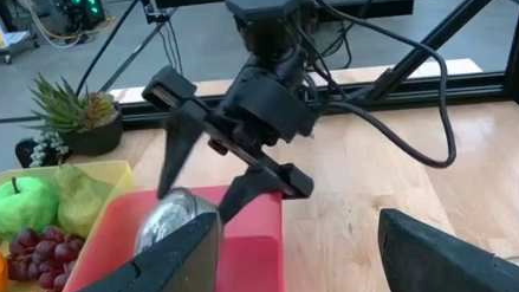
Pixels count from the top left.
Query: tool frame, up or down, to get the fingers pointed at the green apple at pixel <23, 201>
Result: Down
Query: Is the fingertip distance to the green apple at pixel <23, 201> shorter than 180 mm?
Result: No
